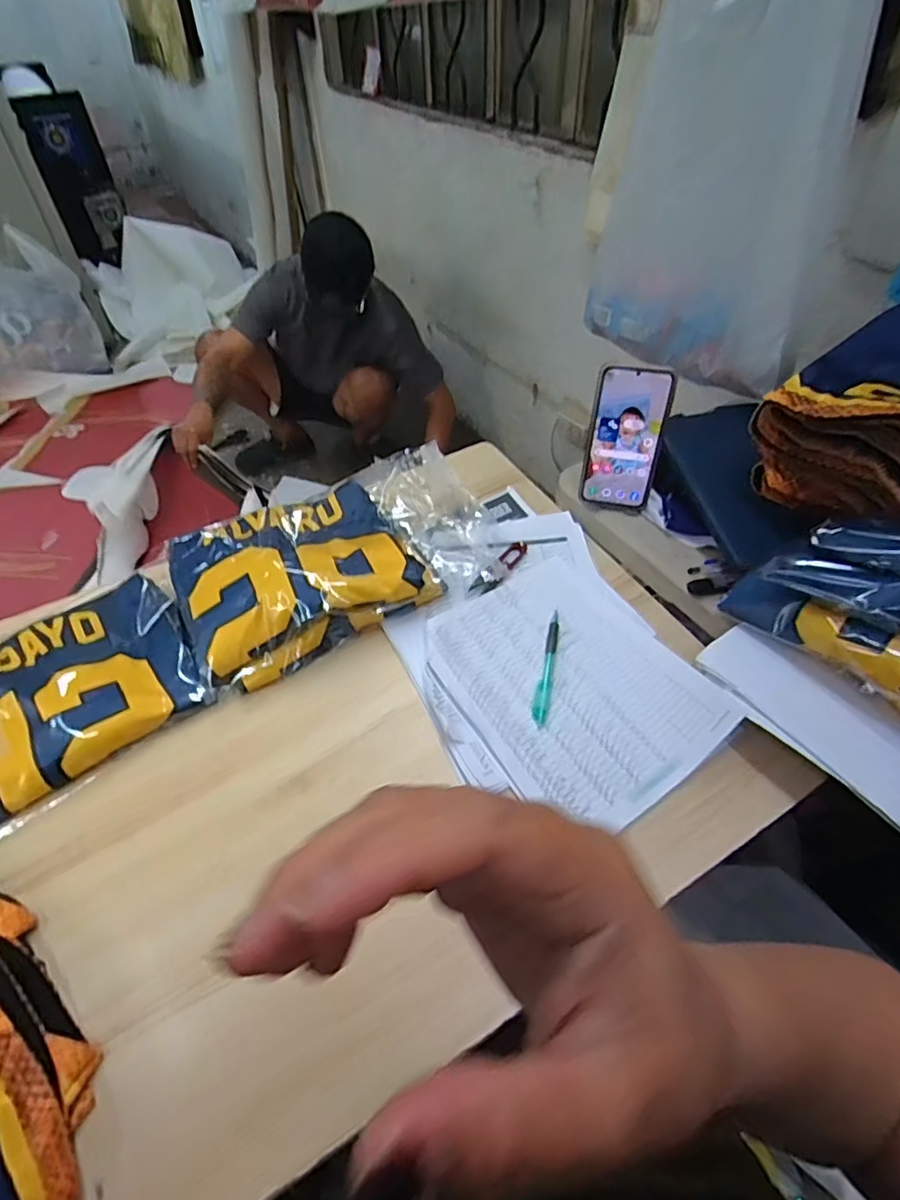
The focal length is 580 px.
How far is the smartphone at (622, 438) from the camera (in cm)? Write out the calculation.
Edge pixels: (641, 367), (612, 508)
Real size across the line of sight ≈ 16.6 cm
Size in the image = sqrt((641 - 612)^2 + (508 - 367)^2) = 144 px
Depth = focal length * real size / size in the image = 580 * 16.6 / 144 = 66.9 cm
